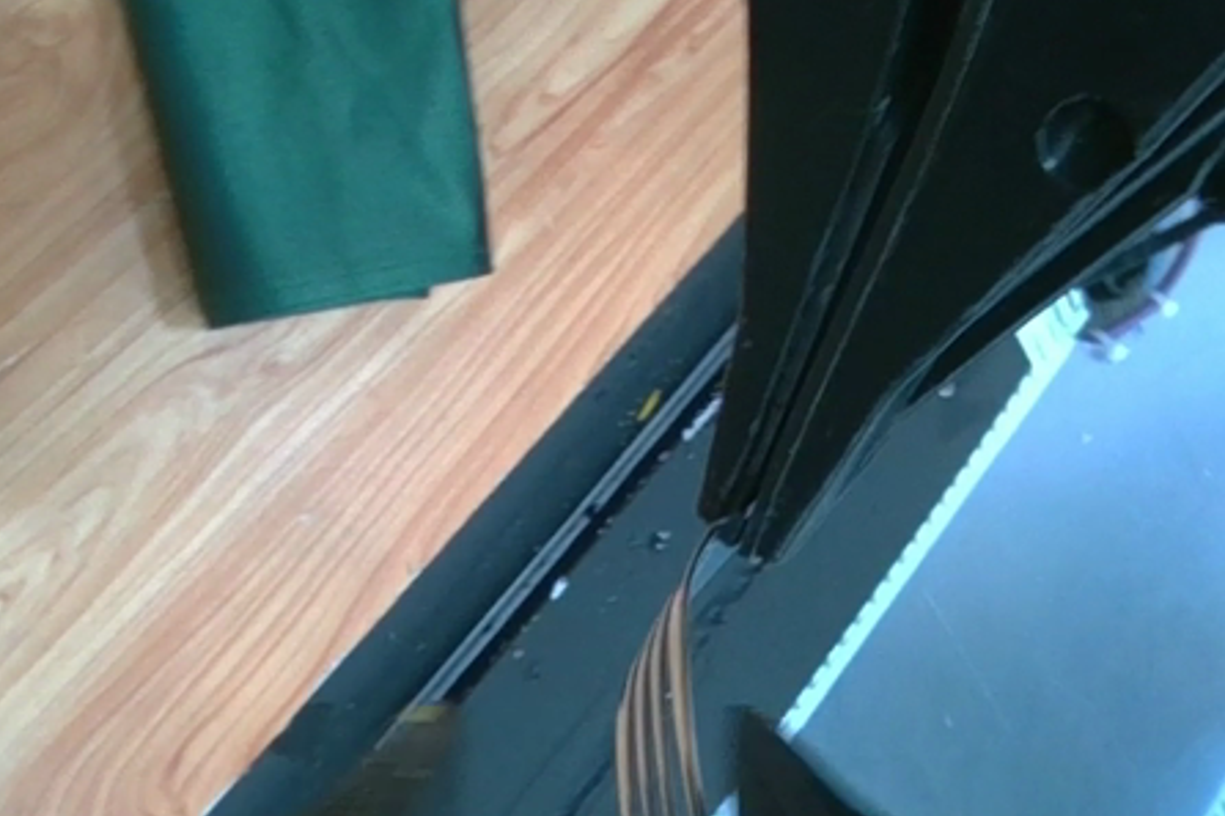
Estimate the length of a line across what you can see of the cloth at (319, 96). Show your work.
True size ≈ 7.6 cm
Edges: (155, 122), (464, 74)
Apparent size = √((464 - 155)² + (122 - 74)²) = 313 px
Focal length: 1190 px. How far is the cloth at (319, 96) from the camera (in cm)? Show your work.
Distance from the camera = focal length · true size / apparent size = 1190 · 7.6 / 313 = 28.9 cm
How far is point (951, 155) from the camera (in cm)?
11.3
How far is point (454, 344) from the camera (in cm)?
34.5
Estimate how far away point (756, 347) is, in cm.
14.2
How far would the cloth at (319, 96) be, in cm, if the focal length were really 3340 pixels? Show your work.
Distance from the camera = focal length · true size / apparent size = 3340 · 7.6 / 313 = 81.1 cm
